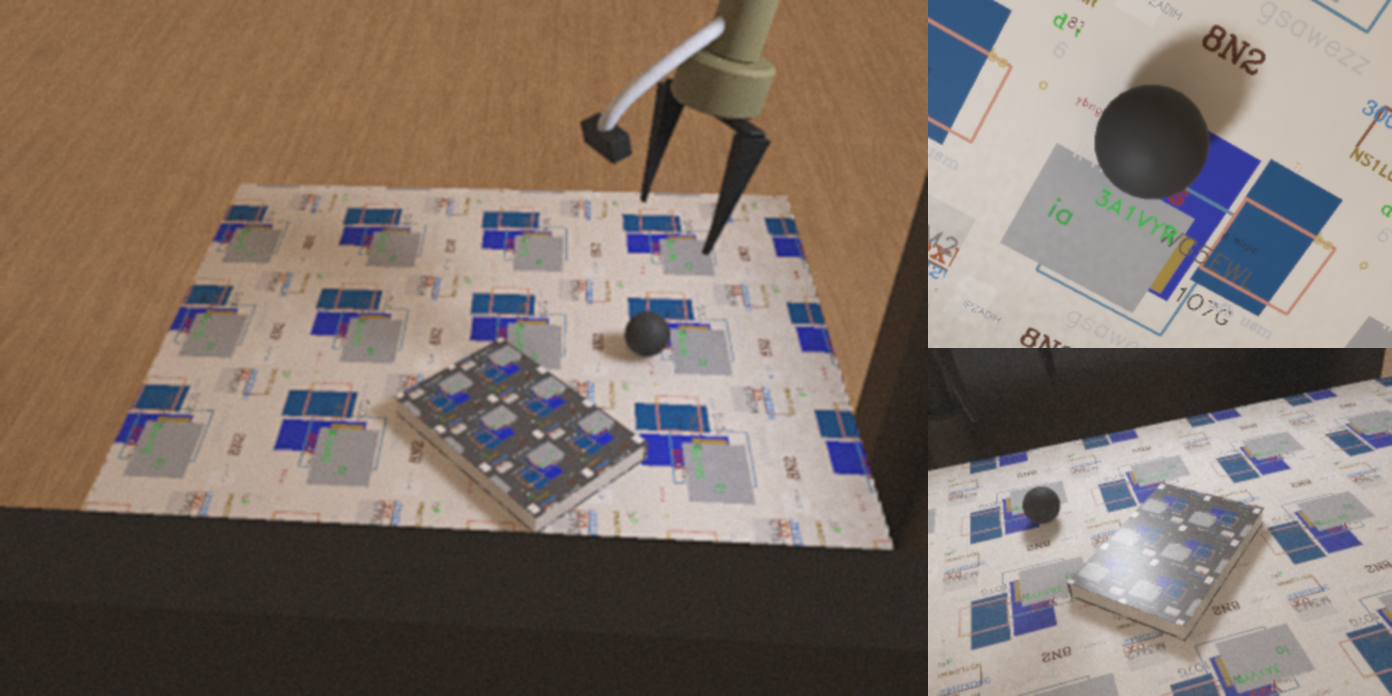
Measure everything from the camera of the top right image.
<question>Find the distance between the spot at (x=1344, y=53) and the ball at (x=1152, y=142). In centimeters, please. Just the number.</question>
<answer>10</answer>
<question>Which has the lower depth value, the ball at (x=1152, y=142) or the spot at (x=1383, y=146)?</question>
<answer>ball at (x=1152, y=142)</answer>
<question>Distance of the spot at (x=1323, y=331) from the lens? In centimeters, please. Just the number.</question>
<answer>31</answer>
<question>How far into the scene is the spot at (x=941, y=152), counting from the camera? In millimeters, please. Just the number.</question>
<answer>275</answer>
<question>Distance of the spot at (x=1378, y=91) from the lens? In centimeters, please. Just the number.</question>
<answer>27</answer>
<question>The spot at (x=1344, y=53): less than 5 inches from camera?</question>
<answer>No.</answer>
